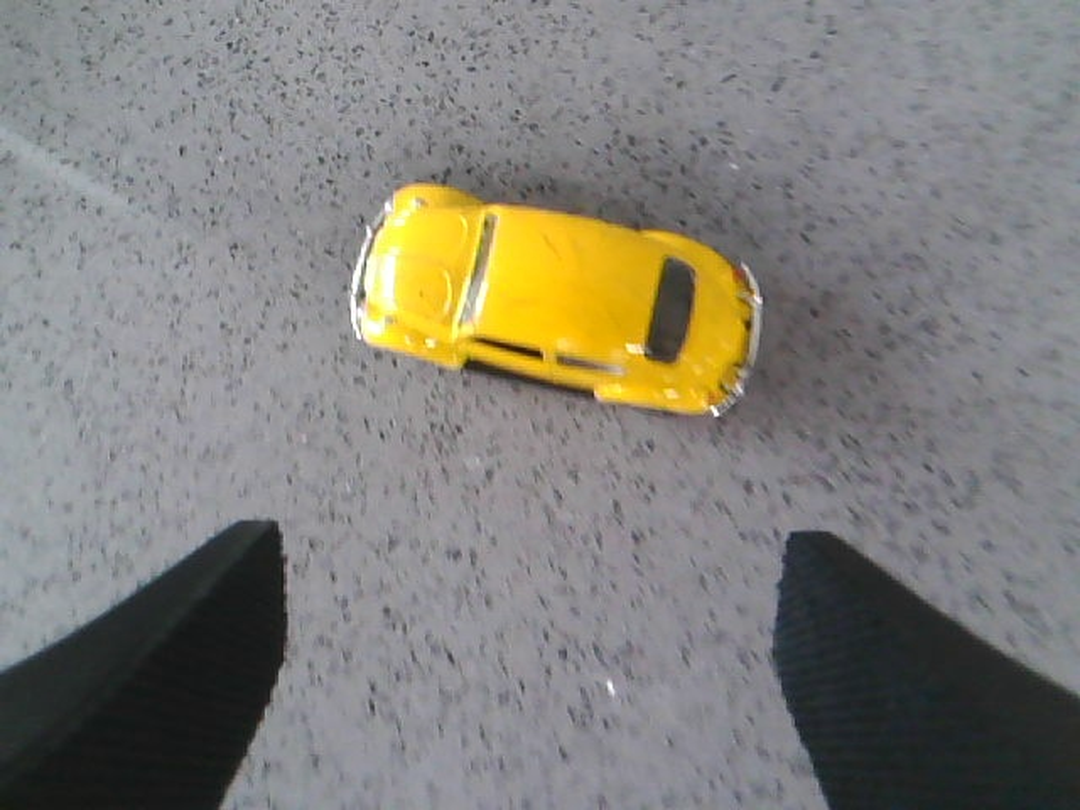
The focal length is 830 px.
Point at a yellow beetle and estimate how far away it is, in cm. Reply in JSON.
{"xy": [643, 319], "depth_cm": 20.9}
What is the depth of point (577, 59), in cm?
25.4
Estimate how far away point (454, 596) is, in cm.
23.3
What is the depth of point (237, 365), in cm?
25.1
